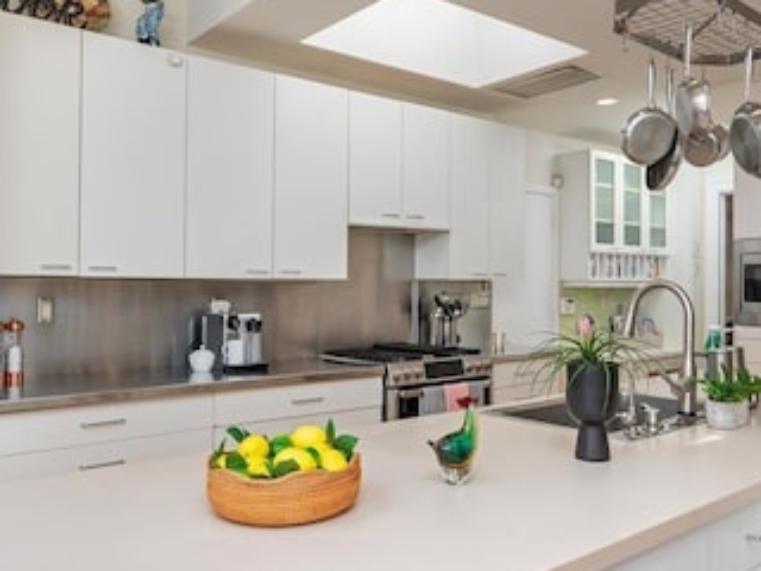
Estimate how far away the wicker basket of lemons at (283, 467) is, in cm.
130.1
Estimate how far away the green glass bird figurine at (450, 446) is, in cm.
152.2
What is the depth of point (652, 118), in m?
2.363
